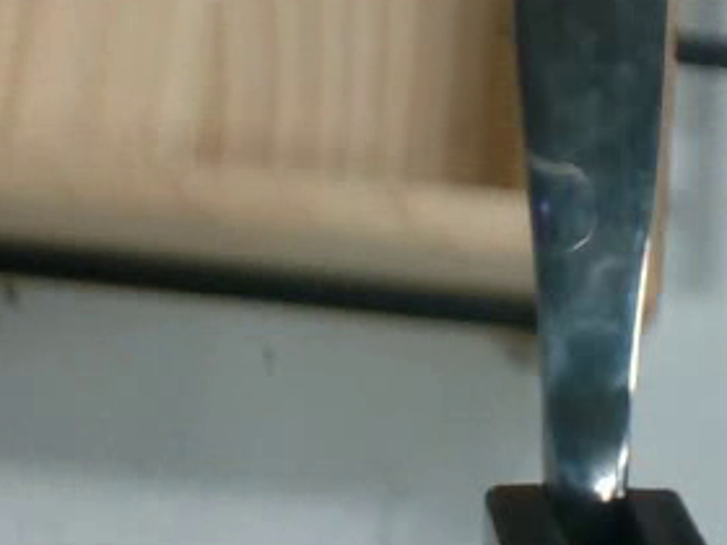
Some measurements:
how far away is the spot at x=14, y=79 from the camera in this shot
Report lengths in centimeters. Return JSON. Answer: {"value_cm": 51.4}
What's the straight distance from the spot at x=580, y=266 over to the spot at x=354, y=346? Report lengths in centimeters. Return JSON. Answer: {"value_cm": 32.3}
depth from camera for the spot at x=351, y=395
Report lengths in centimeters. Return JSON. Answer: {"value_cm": 49.0}
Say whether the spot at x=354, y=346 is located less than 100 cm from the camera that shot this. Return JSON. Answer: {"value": true}
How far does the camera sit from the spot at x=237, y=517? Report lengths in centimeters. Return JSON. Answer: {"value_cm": 47.9}
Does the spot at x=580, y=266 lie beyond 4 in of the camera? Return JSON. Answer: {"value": true}
